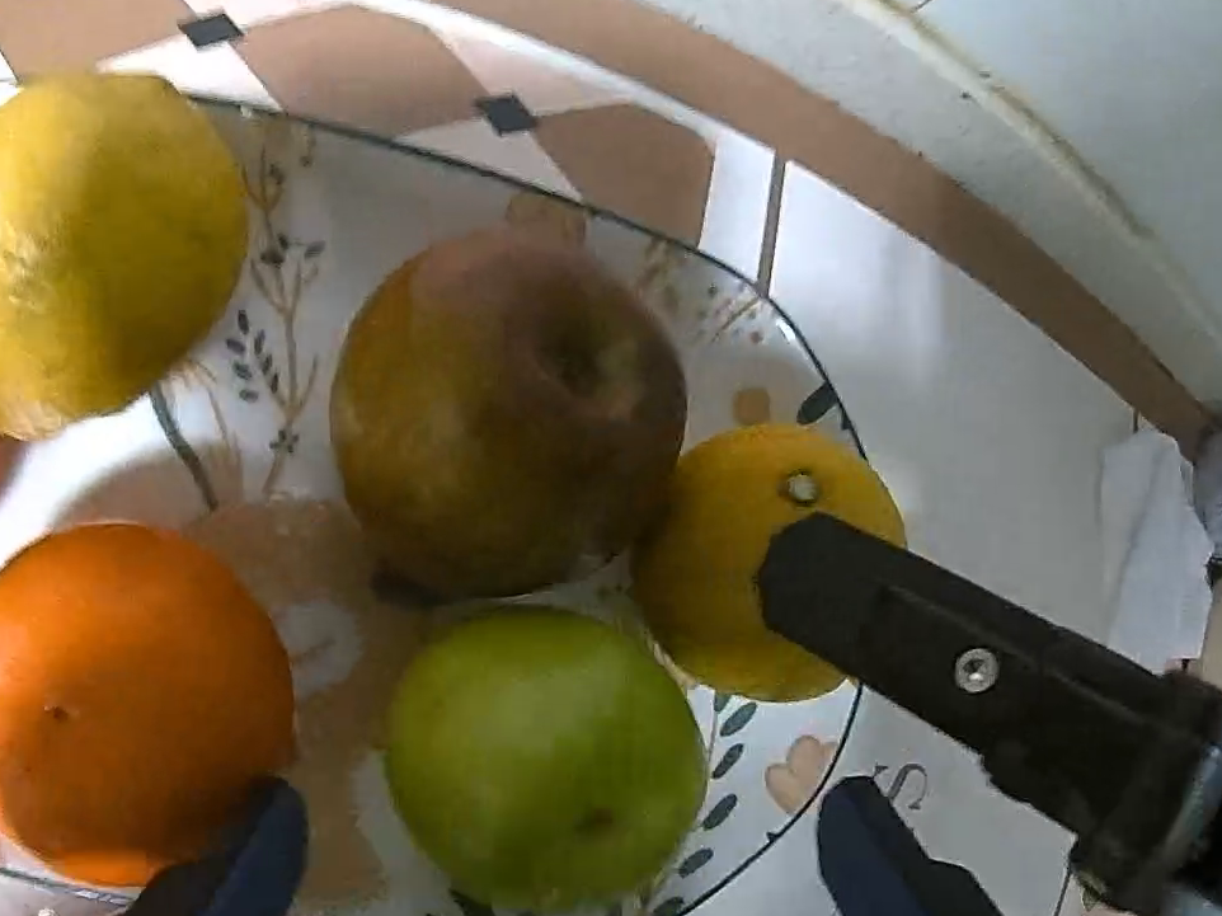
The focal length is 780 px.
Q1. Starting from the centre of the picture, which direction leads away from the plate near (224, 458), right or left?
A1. Right

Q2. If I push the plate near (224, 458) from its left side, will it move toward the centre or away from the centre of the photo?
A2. Toward the centre

